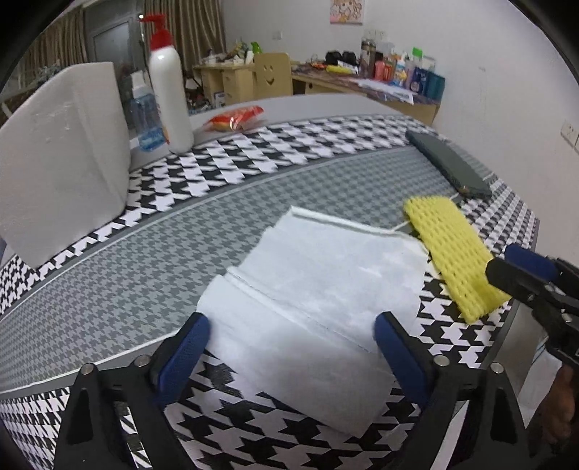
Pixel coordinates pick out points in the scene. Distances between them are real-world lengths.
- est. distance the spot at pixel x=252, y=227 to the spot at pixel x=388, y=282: 104 mm
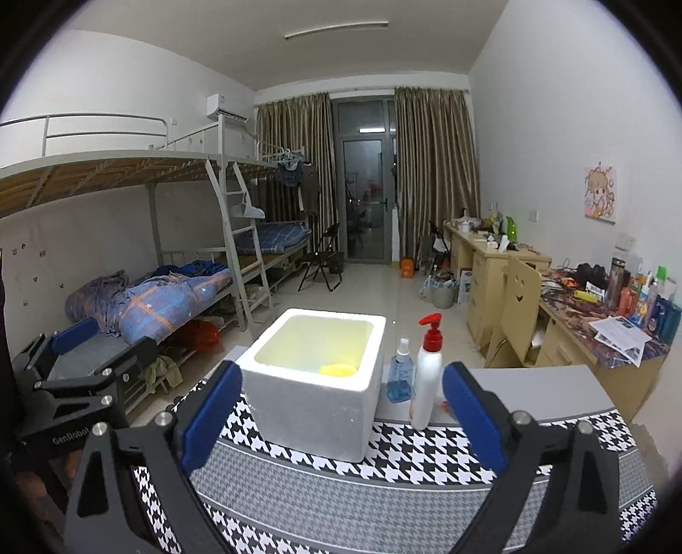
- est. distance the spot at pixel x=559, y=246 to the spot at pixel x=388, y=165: 2789 mm
